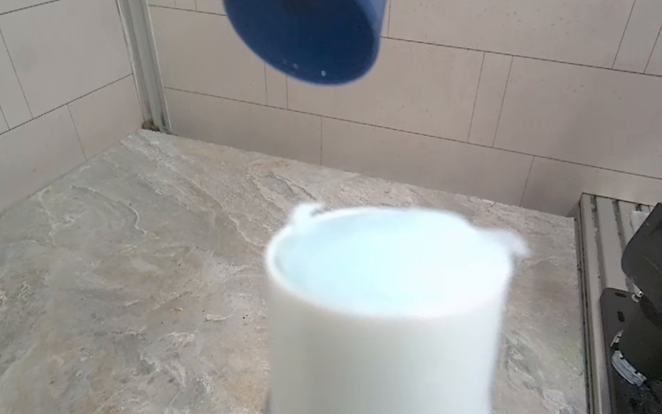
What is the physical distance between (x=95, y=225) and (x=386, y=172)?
0.433 metres

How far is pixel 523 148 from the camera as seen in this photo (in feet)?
2.305

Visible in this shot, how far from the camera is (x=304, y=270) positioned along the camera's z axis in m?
0.047

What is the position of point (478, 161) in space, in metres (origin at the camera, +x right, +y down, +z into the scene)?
(0.227, -0.060, 0.736)

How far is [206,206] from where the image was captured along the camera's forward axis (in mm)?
657

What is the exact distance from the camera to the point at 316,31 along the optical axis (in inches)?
3.42

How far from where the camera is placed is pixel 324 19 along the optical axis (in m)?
0.085

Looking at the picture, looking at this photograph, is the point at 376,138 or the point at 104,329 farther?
the point at 376,138

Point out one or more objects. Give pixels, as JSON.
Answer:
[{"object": "uncapped glue stick", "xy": [380, 376]}]

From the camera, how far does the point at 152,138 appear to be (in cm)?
82.7

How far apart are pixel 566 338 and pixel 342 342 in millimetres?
501

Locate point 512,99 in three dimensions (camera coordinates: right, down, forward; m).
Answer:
(0.255, -0.136, 0.678)

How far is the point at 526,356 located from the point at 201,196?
461mm

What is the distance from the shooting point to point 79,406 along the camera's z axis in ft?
1.317

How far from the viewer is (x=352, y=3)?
0.081 meters

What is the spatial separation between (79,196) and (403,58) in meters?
0.484

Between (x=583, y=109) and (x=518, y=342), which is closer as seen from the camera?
(x=518, y=342)

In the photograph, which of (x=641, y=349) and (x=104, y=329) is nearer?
(x=641, y=349)
